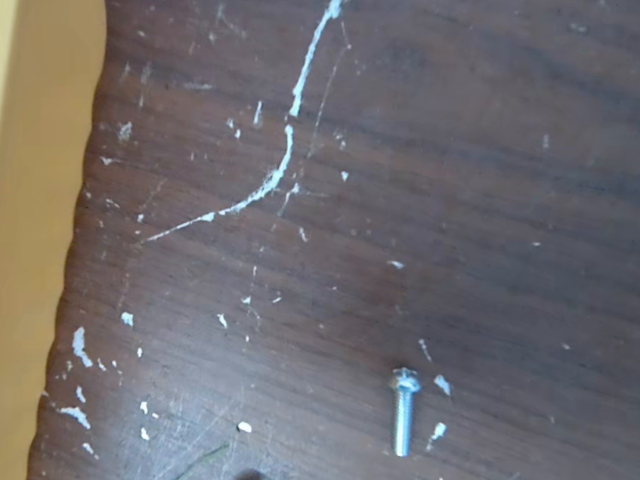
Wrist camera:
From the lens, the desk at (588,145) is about fifteen centimetres away.
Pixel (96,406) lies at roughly fifteen centimetres from the camera.
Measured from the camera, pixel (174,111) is fifteen centimetres away.
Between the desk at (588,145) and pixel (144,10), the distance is thirteen centimetres.
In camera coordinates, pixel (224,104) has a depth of fifteen centimetres.
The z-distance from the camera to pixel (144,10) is fifteen centimetres.
